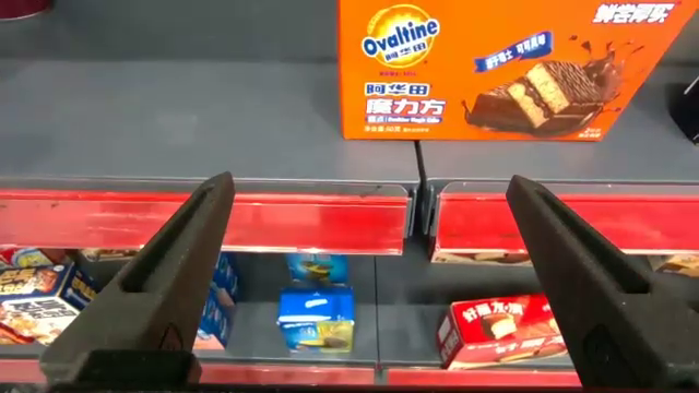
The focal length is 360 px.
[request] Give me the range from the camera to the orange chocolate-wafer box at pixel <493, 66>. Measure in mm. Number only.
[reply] 199
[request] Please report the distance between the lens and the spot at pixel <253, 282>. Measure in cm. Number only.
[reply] 61.3
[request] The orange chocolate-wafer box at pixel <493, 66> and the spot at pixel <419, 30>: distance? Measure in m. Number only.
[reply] 0.048
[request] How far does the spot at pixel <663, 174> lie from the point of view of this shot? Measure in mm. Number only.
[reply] 218
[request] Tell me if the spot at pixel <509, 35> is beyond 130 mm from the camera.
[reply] Yes
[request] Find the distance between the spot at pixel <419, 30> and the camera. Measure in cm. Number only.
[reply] 18.6
